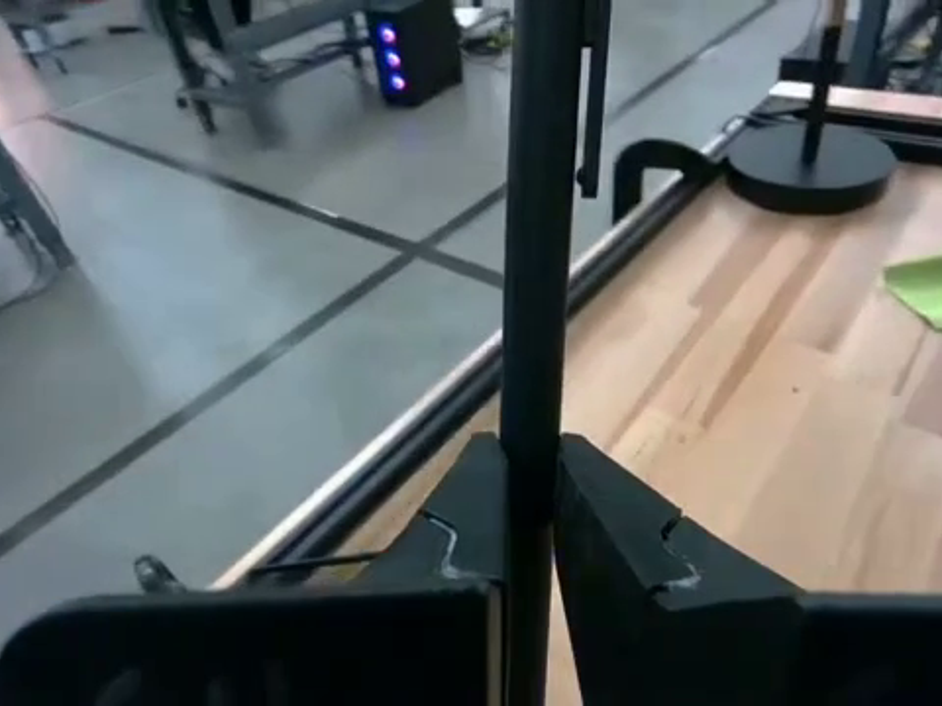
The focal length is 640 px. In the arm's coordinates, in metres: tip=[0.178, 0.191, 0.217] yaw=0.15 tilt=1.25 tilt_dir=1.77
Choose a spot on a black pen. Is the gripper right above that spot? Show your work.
Black pen: at (542, 234)
Where the gripper would land: (549, 469)
Gap right in the picture ≈ 0.002 m
Gap up in the picture ≈ 0.008 m
Picture right, in the arm's axes = (cos(yaw), sin(yaw)) = (cos(0.15), sin(0.15)) = (0.989, 0.149)
Picture up, in the arm's axes = (-sin(yaw), cos(yaw)) = (-0.149, 0.989)
Move = gap right × picture right + gap up × picture up = 0.002 × (0.989, 0.149) + 0.008 × (-0.149, 0.989) = (0.001, 0.008) m
Goal = tip + move = (0.178, 0.191) + (0.001, 0.008) = (0.179, 0.199) m
Length of the move = √(0.001² + 0.008²) = 0.008 m
Lined up (within 0.02 m)? 0.008 < 0.02, so yes
